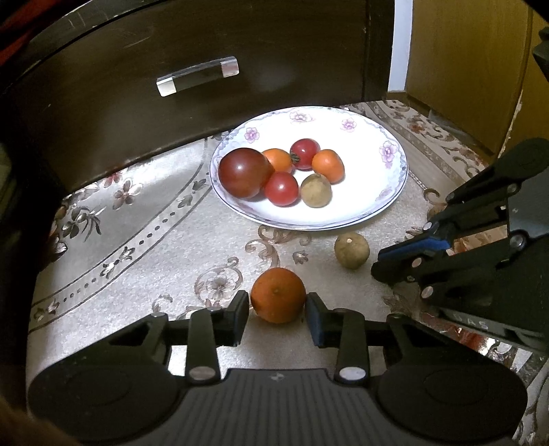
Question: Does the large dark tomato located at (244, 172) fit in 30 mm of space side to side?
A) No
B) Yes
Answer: A)

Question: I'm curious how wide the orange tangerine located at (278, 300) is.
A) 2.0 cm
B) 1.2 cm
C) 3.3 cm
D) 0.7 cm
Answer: C)

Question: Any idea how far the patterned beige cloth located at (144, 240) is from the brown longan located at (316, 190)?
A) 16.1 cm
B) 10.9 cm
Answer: A)

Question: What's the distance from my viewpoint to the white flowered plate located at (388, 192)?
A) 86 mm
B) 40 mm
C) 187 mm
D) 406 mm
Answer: C)

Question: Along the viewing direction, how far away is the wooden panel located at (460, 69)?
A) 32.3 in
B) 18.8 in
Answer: B)

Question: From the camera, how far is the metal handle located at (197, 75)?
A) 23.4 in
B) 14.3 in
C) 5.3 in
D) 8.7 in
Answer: D)

